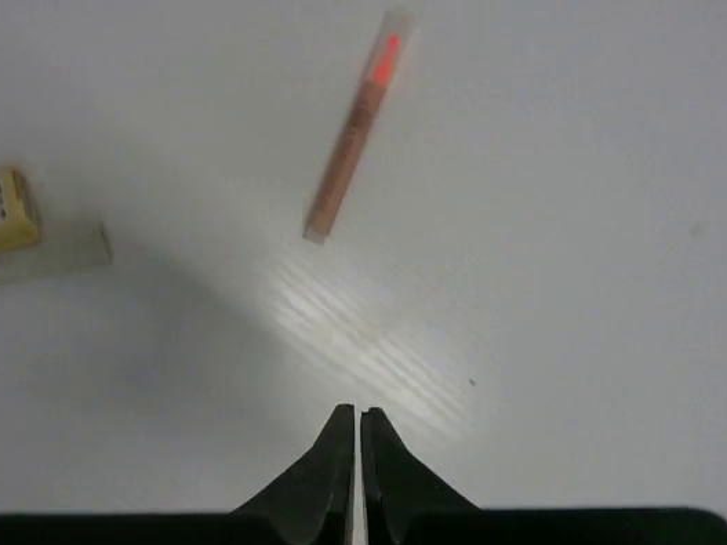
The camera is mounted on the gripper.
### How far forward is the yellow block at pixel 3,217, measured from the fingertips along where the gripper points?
About 0.097 m.

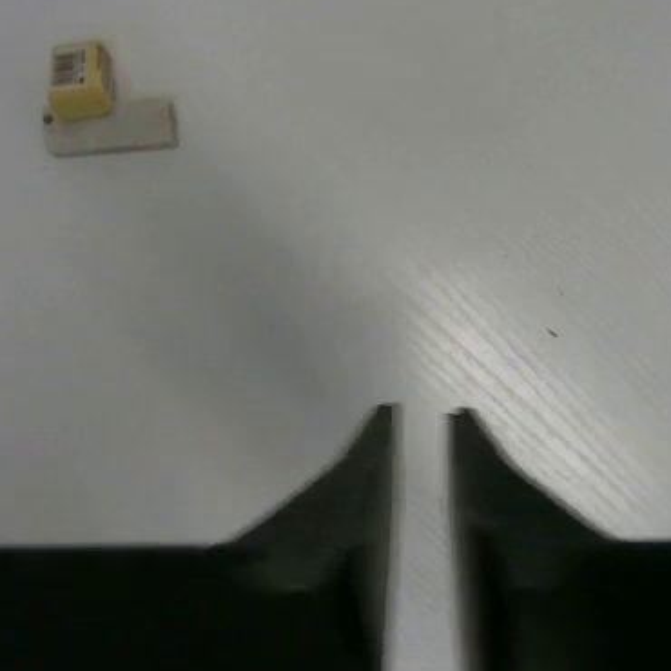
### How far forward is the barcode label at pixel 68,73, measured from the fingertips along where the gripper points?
About 0.190 m.

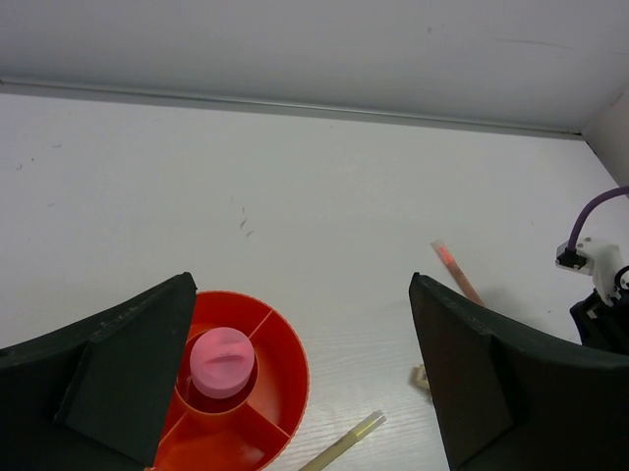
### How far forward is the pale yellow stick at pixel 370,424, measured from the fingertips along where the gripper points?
About 0.023 m.

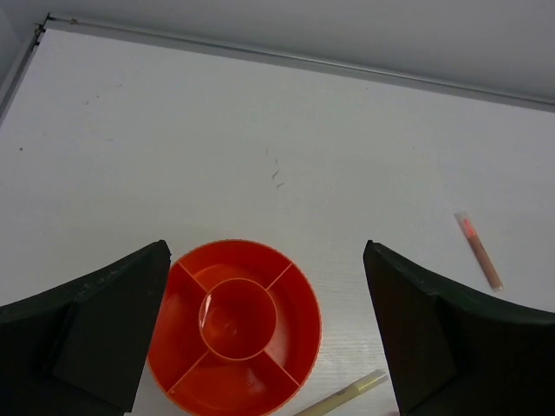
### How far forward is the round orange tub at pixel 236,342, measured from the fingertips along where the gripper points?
About 0.032 m.

